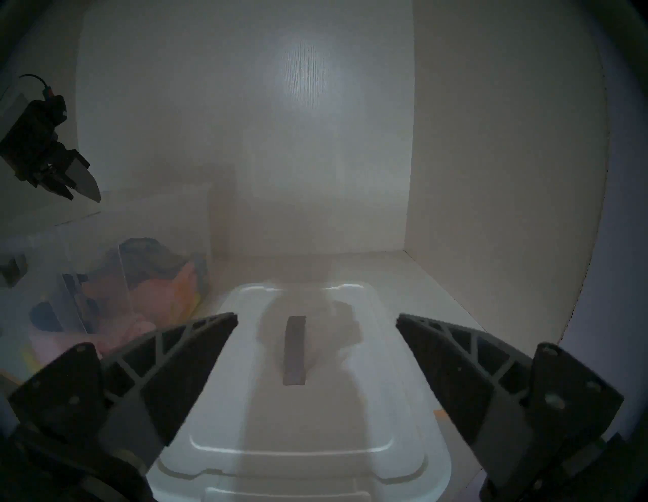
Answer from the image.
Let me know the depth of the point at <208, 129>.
About 60.9 cm.
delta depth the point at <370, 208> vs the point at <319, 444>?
Just about 48.9 cm.
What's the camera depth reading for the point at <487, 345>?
It's 7.0 cm away.
